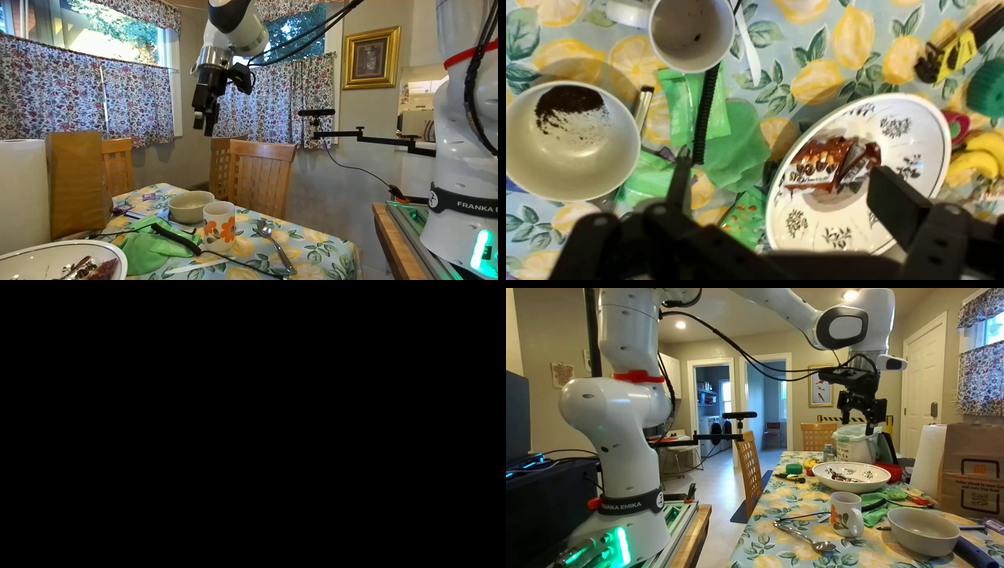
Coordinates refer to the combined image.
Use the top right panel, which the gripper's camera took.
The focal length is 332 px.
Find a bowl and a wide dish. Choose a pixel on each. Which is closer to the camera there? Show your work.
Bowl: pixel (573, 170), depth ≈ 40.8 cm
Wide dish: pixel (917, 125), depth ≈ 51.1 cm
Comparison: 40.8 < 51.1
Closer: bowl
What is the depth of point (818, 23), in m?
0.447
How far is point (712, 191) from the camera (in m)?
0.503
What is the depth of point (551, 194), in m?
0.368
